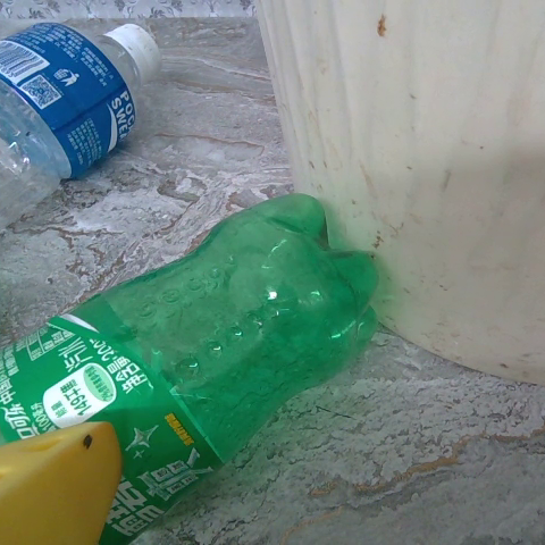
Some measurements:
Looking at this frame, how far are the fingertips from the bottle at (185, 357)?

4.3 centimeters.

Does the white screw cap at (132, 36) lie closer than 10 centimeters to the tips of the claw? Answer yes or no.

No.

